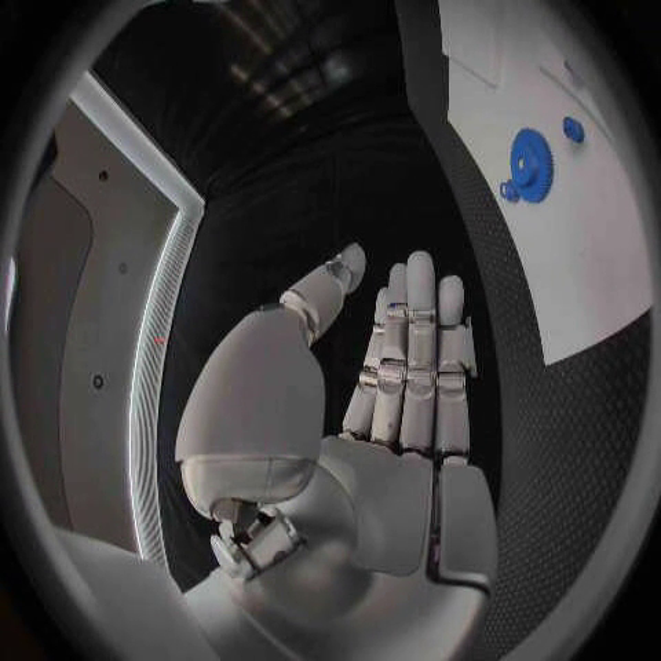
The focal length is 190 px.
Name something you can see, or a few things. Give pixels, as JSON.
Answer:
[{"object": "gear", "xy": [529, 165]}]

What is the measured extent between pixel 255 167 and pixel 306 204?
0.77 m

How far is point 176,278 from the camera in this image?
4.312ft

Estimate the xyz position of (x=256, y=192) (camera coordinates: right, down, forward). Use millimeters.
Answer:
(-514, -755, 1083)

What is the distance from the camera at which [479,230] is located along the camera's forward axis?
232 mm

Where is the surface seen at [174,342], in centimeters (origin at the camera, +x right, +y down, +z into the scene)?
(-127.2, 7.0, 119.2)

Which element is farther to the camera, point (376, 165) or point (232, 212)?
point (232, 212)

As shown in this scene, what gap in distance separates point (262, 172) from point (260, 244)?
0.59 meters

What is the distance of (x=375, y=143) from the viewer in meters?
0.77

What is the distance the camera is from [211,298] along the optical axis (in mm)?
1038

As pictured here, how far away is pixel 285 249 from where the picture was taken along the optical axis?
84.2 centimetres

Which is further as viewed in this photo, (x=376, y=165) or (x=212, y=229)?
(x=212, y=229)

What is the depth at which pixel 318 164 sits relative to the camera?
894mm

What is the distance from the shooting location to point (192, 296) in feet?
3.84

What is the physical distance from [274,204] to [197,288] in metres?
0.76

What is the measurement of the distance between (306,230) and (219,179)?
4.150ft

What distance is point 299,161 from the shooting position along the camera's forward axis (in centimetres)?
97.1
